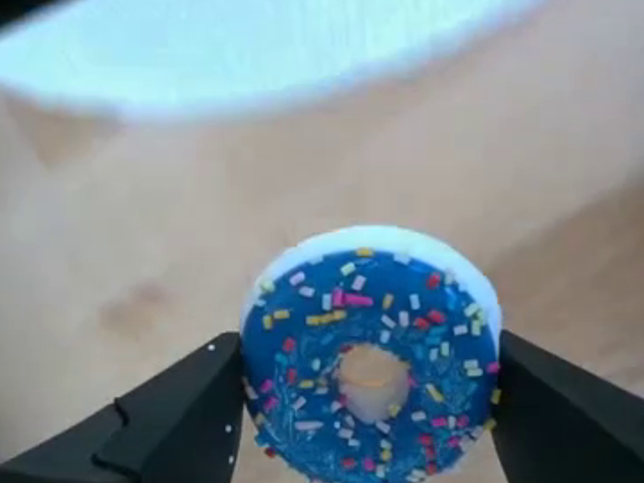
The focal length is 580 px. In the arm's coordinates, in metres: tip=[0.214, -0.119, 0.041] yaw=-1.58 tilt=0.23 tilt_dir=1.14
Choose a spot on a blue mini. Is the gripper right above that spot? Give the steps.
Blue mini: at (369, 383)
Where the gripper would land: (368, 361)
Gap right in the picture ~ 0.001 m
Gap up in the picture ~ 0.002 m
Picture right, in the arm's axes = (cos(yaw), sin(yaw)) = (cos(-1.58), sin(-1.58)) = (-0.009, -1.000)
Picture up, in the arm's axes = (-sin(yaw), cos(yaw)) = (1.000, -0.009)
Move = gap right * picture right + gap up * picture up = 0.001 * (-0.009, -1.000) + 0.002 * (1.000, -0.009) = (0.002, -0.001) m
Goal = tip + move = (0.214, -0.119) + (0.002, -0.001) = (0.216, -0.120) m
Length of the move = sqrt(0.002**2 + (-0.001)**2) = 0.002 m
Lined up (within 0.02 m)? 0.002 < 0.02, so yes
